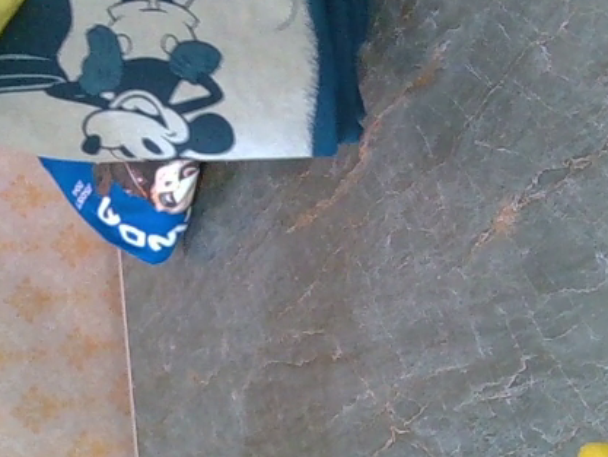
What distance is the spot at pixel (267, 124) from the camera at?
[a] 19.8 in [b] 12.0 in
[b] 12.0 in
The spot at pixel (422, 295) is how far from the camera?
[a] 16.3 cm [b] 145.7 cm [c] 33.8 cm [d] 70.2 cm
[c] 33.8 cm
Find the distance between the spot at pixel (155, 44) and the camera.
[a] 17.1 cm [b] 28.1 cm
[b] 28.1 cm
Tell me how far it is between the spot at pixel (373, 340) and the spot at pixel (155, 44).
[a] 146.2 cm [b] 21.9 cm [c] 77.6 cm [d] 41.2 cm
[b] 21.9 cm
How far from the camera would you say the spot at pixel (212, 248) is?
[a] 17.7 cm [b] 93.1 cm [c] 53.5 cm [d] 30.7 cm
[c] 53.5 cm
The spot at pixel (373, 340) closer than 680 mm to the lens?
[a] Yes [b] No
[a] Yes
